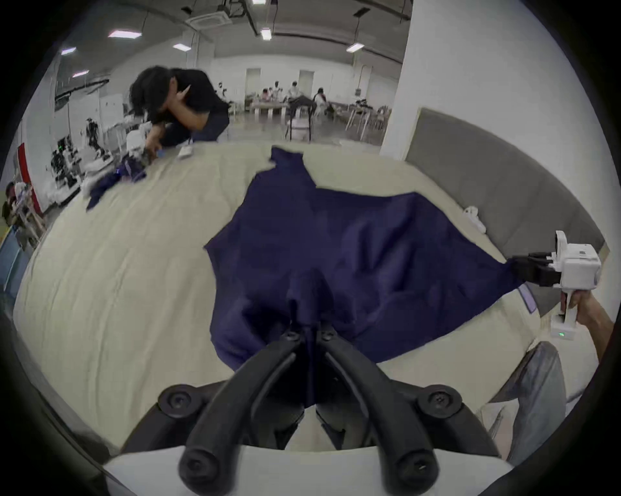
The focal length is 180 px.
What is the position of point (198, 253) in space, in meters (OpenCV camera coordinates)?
(-0.196, 0.008, 0.283)

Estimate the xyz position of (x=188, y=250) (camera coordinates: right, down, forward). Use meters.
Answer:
(-0.220, 0.003, 0.283)

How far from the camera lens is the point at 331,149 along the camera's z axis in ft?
2.715

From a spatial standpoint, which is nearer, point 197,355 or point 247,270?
point 197,355

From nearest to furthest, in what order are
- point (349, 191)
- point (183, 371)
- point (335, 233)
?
point (183, 371)
point (335, 233)
point (349, 191)

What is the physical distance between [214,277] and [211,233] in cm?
10.5

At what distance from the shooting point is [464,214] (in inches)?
22.56

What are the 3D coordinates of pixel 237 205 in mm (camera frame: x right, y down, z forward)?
(-167, -99, 391)

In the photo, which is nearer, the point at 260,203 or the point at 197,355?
the point at 197,355

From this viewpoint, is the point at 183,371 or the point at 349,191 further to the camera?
the point at 349,191

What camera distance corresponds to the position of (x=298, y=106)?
226.6 centimetres

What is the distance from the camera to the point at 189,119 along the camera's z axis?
0.662 m

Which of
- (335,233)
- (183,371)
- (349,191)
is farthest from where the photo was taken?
(349,191)

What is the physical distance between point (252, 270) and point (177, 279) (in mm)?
133

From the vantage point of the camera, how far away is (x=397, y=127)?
3.654ft

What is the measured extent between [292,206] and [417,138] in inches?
38.82

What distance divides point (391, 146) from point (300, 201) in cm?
130.1

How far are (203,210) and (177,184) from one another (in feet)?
0.669

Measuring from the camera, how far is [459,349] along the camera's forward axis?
0.700ft

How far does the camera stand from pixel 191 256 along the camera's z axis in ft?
0.908

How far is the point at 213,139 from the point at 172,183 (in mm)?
663

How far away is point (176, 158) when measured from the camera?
1.953ft

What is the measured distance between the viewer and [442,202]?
61.0 cm
